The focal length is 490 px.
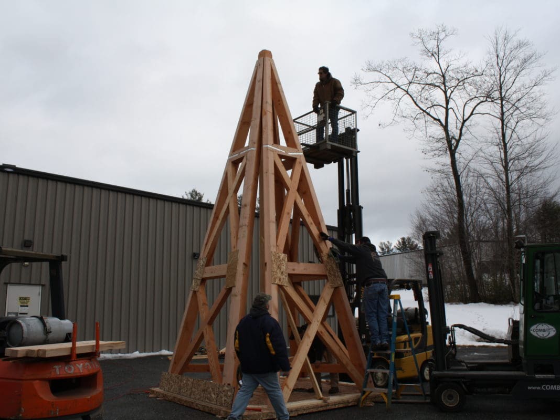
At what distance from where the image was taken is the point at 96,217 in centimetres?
1548

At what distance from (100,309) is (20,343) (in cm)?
1077

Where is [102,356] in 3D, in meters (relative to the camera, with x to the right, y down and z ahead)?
(-5.30, 4.35, 14.43)

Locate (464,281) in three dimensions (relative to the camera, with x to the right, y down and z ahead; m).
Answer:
(10.08, 3.92, 26.82)

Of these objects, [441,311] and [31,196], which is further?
[31,196]

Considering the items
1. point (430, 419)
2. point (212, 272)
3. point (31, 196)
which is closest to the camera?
point (430, 419)

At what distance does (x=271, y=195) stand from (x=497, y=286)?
66.4 ft

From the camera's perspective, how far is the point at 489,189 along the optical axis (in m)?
27.5

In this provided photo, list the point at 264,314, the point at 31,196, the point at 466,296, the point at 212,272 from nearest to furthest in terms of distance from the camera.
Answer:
the point at 264,314 < the point at 212,272 < the point at 31,196 < the point at 466,296

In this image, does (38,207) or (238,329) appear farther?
(38,207)

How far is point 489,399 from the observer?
8.78 meters

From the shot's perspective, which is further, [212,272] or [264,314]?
[212,272]

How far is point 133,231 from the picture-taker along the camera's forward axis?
53.5ft

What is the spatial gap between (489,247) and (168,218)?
18877 millimetres

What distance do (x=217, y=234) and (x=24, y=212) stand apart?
8.04 m

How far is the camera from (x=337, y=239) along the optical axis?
28.3ft

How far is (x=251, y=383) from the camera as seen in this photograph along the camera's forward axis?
5835 mm

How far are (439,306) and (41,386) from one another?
606 centimetres

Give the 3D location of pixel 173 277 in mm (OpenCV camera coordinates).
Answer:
(-3731, 2371, 17068)

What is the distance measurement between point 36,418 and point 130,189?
12.3m

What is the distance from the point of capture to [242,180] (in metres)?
8.97

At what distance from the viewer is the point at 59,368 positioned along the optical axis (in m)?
4.90

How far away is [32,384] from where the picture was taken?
4.67 metres
